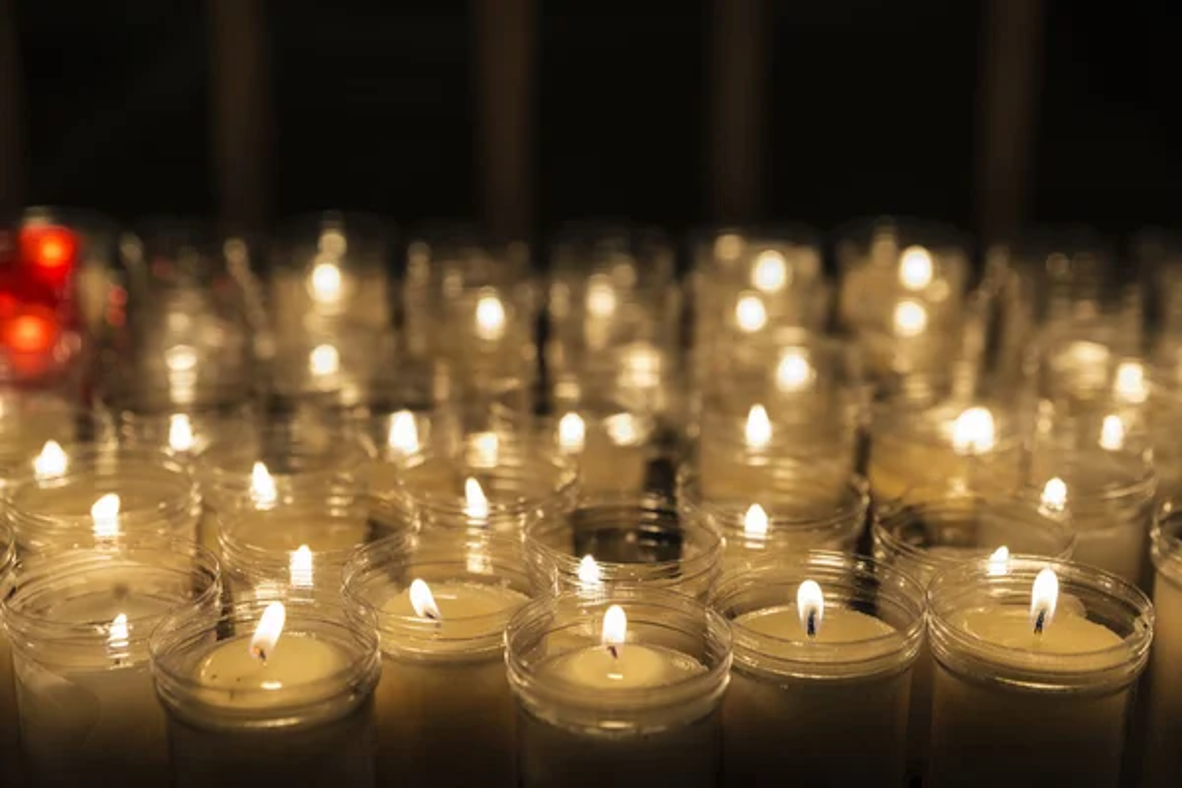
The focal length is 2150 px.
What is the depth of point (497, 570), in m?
0.613
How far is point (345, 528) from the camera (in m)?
0.647
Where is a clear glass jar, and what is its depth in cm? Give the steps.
Position in the image: (479, 487)
Opposite edges: (375, 497), (578, 477)
Apparent size = √((578 − 375)² + (497 − 477)²) = 204 px
True size ≈ 6.4 cm
Distance from the camera = focal length × true size ÷ apparent size = 2150 × 6.4 ÷ 204 = 67.5 cm
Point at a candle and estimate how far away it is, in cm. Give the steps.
Position in the image: (623, 546)
Opposite edges: (526, 544), (720, 548)
Apparent size = √((720 − 526)² + (548 − 544)²) = 194 px
True size ≈ 5.8 cm
Distance from the camera = focal length × true size ÷ apparent size = 2150 × 5.8 ÷ 194 = 64.3 cm
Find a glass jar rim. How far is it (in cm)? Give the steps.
Position in the image: (251, 611)
Opposite edges: (152, 656), (379, 653)
Apparent size = √((379 − 152)² + (656 − 653)²) = 227 px
True size ≈ 5.8 cm
Distance from the camera = focal length × true size ÷ apparent size = 2150 × 5.8 ÷ 227 = 54.9 cm
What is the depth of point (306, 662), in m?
0.560
